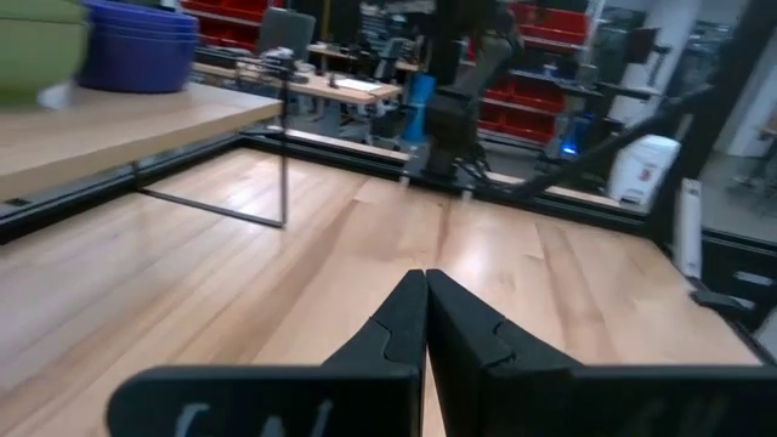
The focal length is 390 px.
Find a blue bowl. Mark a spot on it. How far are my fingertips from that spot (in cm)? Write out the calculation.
Where the fingertips would meet: pixel (428, 291), depth ≈ 11.0 cm
Blue bowl: pixel (134, 64), depth ≈ 32.8 cm
Ahead = object depth − fingertip depth = 32.8 − 11.0 = 21.8 cm
Right of the fingertips ≈ -22.7 cm
Down from the fingertips ≈ -15.2 cm
Total distance = √(ahead² + right² + down²) = √(21.8² + (-22.7)² + (-15.2)²) = 35.0 cm
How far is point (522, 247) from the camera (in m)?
0.53
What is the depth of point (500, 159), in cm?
334.9
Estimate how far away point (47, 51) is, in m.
0.24
